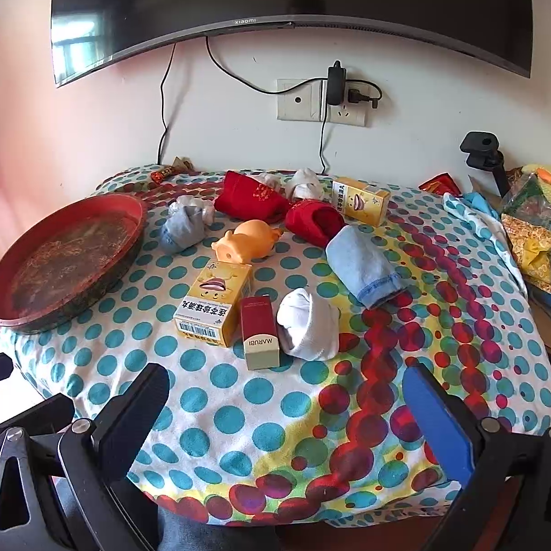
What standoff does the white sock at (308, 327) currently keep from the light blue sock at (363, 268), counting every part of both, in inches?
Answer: 1.8
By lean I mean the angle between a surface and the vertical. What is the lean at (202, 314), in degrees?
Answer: 88
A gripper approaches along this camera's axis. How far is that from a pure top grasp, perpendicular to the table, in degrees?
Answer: 48
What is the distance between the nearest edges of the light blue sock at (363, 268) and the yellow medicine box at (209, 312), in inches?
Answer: 3.5
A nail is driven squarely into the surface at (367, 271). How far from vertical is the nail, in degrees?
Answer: 20
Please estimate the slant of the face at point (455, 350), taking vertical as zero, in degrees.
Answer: 90
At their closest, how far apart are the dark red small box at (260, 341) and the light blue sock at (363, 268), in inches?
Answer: 3.4
